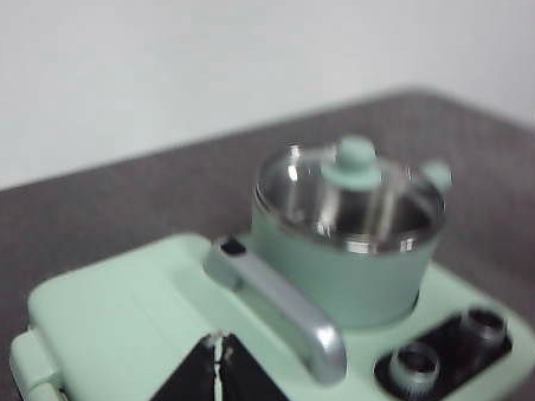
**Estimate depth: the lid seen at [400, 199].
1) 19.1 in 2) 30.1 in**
1)

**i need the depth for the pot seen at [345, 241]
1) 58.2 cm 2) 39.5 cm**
2)

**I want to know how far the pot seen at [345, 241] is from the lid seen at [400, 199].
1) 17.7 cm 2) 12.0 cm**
2)

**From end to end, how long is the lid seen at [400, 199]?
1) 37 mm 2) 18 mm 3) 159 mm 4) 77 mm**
3)

